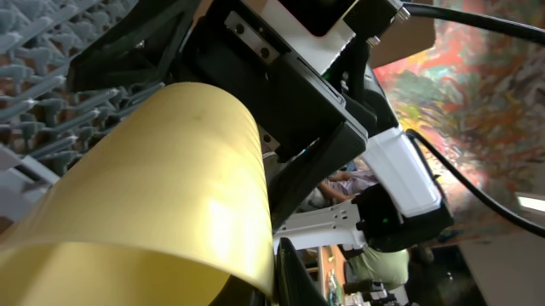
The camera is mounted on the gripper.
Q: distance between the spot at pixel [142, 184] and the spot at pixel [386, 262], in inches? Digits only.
88.1
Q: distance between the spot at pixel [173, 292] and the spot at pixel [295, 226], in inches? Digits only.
15.0
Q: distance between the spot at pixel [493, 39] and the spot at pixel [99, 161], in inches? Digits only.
103.8
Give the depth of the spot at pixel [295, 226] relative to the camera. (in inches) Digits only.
18.5
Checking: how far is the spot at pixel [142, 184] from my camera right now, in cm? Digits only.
6.3
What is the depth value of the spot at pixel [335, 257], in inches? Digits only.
67.1
